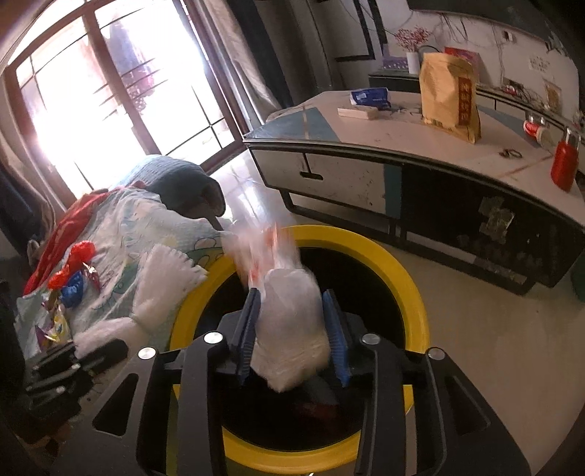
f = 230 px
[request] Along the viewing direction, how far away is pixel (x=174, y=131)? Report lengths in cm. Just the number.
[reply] 157.9
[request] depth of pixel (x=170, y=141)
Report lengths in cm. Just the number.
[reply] 159.4
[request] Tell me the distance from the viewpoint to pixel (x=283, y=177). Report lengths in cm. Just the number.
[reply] 91.8
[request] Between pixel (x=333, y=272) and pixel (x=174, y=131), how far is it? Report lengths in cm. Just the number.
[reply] 194.1
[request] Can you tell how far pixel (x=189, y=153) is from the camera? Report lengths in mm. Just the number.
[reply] 1772
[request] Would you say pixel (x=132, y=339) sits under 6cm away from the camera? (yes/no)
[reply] No.
